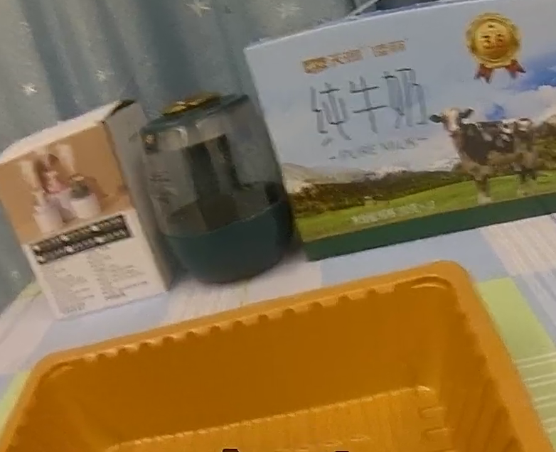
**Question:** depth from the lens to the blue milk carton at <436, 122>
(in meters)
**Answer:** approximately 0.437m

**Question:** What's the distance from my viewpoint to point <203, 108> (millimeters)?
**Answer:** approximately 464mm

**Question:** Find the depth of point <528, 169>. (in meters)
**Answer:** approximately 0.442m

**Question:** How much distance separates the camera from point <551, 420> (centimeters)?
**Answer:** approximately 24.8cm

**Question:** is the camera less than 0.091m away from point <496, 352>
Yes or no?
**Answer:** no

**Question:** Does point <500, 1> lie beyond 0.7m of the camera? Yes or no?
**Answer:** no

